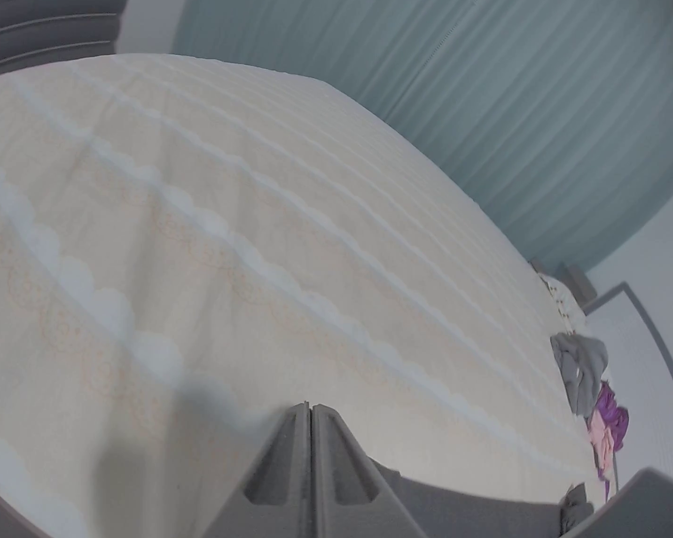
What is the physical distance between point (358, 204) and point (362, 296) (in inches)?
5.00

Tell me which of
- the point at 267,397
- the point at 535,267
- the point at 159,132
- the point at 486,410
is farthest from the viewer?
the point at 535,267

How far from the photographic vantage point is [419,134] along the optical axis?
125.6cm

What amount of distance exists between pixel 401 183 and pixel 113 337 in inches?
17.49

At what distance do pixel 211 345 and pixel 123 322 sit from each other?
40 millimetres

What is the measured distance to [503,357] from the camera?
26.5cm

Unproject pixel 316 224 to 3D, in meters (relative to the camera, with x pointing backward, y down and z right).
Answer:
(-0.196, -0.036, -0.016)

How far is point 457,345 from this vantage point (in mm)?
214

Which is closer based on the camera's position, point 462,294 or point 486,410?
point 486,410

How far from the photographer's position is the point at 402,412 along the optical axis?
13.3 cm

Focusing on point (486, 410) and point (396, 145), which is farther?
point (396, 145)

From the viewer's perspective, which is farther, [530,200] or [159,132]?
[530,200]

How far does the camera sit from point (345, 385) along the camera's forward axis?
12.4 centimetres

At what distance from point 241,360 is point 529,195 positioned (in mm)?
1719

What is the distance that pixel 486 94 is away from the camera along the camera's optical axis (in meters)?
1.025

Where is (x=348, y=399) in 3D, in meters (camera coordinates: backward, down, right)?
(-0.119, 0.069, 0.008)

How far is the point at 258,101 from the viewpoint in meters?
0.328

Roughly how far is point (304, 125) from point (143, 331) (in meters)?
0.367

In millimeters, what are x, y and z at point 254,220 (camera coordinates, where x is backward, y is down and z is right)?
(-158, -33, -55)

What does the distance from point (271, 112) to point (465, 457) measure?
446 millimetres

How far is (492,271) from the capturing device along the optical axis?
1.501ft

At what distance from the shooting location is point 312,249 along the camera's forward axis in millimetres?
175

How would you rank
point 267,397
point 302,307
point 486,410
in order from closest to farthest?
1. point 267,397
2. point 302,307
3. point 486,410
